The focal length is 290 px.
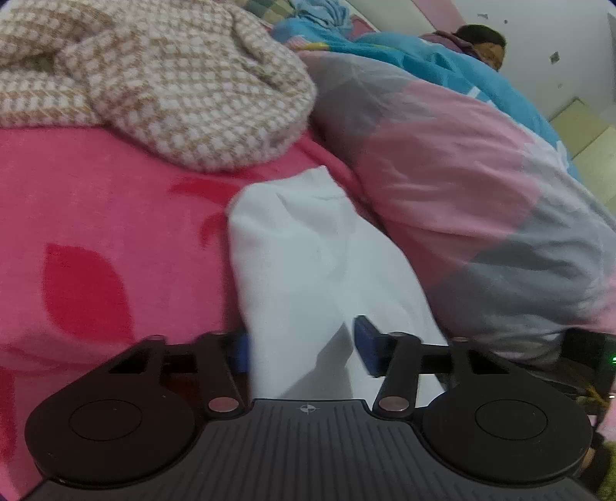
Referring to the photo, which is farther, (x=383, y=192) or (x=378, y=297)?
(x=383, y=192)

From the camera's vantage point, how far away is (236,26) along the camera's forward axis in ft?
0.726

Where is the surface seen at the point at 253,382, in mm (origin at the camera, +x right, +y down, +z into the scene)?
(-23, 53, 106)

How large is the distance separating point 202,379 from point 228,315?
0.242 feet

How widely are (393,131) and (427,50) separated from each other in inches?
9.00

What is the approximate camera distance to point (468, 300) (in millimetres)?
253

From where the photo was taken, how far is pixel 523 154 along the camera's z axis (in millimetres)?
206

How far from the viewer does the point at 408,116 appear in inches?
9.76

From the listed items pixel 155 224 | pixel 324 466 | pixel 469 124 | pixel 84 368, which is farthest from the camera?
pixel 469 124

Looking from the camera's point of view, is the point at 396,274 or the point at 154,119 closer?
the point at 154,119

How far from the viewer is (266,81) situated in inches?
8.45

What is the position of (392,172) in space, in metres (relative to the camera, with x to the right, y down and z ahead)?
(0.081, -0.078, 0.272)

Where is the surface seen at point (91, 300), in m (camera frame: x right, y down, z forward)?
(-0.095, 0.021, 0.097)

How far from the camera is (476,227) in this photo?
0.230 m

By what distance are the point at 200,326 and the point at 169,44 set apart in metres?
0.190

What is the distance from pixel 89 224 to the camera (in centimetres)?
11.0

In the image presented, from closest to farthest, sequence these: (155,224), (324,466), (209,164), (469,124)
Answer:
1. (324,466)
2. (155,224)
3. (209,164)
4. (469,124)

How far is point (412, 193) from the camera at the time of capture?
262mm

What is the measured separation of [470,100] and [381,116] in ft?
0.315

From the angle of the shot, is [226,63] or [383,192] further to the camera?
[383,192]

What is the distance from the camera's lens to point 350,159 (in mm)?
306

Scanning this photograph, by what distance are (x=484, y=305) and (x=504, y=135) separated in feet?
0.548

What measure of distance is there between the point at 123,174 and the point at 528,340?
1.205 feet
